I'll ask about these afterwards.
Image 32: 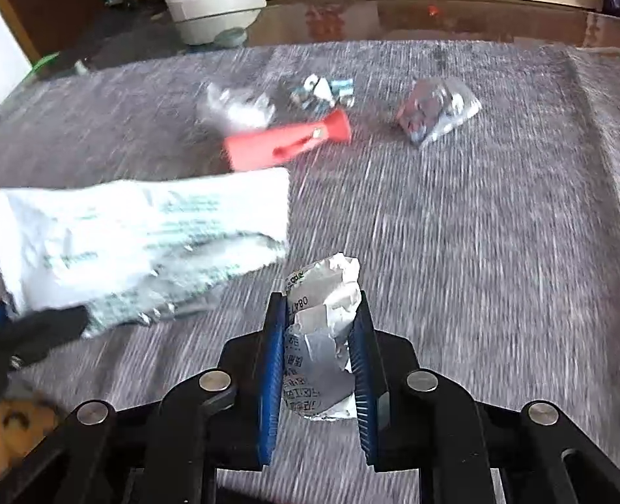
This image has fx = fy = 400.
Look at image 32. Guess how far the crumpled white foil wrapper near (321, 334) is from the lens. 0.101 metres from the camera.
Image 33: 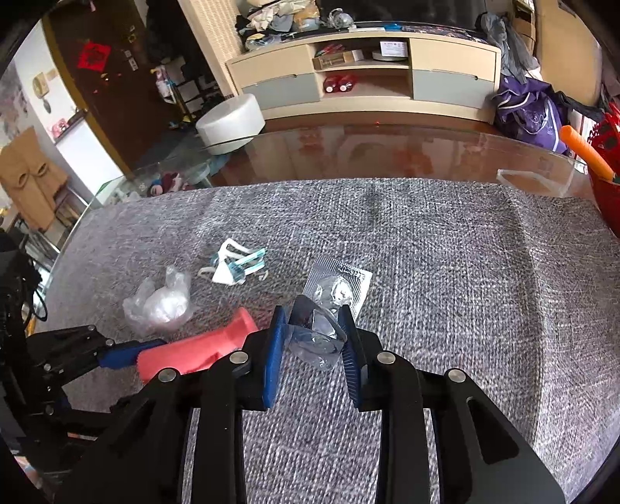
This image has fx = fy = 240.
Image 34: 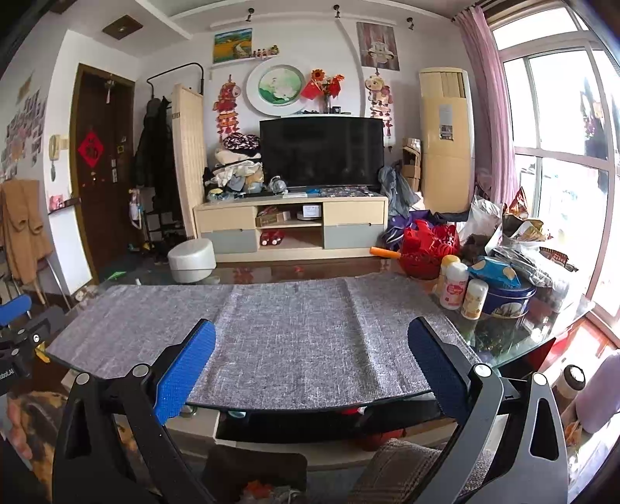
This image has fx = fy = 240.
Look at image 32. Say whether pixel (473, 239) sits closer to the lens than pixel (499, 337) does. No
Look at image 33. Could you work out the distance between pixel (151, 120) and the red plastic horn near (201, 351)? approx 2.416 metres
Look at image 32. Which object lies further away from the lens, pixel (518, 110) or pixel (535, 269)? My answer is pixel (518, 110).
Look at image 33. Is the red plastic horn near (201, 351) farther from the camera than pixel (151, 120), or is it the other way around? I think pixel (151, 120).
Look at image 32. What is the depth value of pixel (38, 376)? About 0.235 metres from the camera.
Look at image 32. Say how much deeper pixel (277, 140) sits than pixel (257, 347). 0.177 metres farther.
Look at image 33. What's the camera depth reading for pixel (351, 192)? I'd estimate 0.208 metres.
